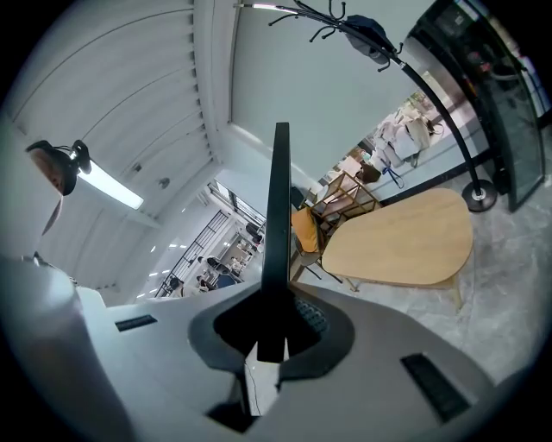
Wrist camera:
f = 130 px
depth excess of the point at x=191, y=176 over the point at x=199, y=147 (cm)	35
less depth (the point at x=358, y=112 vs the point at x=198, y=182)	point at x=358, y=112
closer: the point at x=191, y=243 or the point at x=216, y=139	point at x=216, y=139
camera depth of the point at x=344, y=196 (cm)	151
